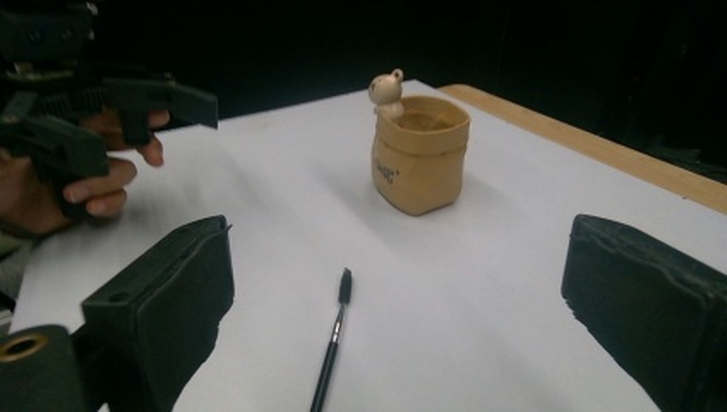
The distance from the camera to the spot at <683, 146> is 170.5 cm.
In the comparison between the spot at <446, 332> and the spot at <278, 155>, the closer to the camera is the spot at <446, 332>.
The depth of the spot at <667, 35> exceeds that of the spot at <372, 373> by 92.4 cm.
The range from the camera to the spot at <155, 366> is 6.1 cm.
Measured point to point, the spot at <446, 332> and the spot at <612, 169> are 27.6 cm apart.
